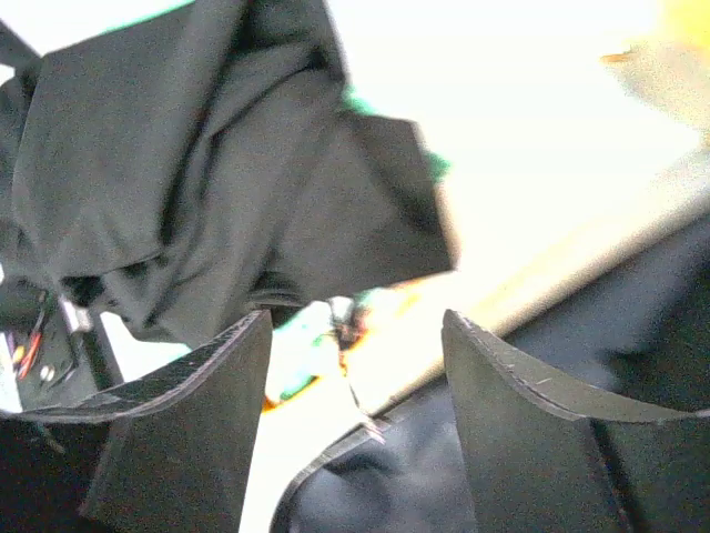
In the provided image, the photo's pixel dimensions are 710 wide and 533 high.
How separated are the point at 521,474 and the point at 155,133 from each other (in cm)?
23.8

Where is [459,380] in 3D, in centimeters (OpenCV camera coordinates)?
(3.0, 3.5, 12.9)

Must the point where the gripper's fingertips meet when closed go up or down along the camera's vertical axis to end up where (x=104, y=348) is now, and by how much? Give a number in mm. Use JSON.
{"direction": "down", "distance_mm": 82}

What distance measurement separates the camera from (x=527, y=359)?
0.100 meters

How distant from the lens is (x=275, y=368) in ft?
0.812

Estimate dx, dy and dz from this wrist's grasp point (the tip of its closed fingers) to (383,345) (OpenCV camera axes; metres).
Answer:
(0.016, 0.034, 0.115)

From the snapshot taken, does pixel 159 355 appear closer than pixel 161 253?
No

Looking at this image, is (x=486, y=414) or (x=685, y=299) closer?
(x=486, y=414)

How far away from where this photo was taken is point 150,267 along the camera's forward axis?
0.822 ft

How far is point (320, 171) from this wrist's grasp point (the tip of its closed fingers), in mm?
97

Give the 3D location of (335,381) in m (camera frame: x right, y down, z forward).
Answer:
(-0.014, 0.075, 0.272)

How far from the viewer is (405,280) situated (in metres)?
0.239

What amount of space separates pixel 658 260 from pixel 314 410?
0.211 meters

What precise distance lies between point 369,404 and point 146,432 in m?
0.212

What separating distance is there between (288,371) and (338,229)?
0.292ft

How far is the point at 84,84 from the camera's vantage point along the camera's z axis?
0.270 metres

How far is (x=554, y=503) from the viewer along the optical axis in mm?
69

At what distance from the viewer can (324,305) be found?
24.1 cm

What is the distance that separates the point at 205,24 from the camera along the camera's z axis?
0.796ft

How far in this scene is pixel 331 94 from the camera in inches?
9.11

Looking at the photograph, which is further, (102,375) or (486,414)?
(102,375)

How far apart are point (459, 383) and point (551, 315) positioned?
135 mm

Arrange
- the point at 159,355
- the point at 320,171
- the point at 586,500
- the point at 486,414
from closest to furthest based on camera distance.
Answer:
the point at 586,500 < the point at 486,414 < the point at 320,171 < the point at 159,355

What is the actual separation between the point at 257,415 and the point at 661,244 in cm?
21.6

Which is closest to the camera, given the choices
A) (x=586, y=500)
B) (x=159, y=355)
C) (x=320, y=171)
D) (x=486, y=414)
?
(x=586, y=500)

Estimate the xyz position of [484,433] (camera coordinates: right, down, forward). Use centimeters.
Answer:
(3.0, 4.1, 10.4)

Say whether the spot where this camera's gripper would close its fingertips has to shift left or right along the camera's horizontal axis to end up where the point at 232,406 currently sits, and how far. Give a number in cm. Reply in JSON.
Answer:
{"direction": "left", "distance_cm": 3.0}
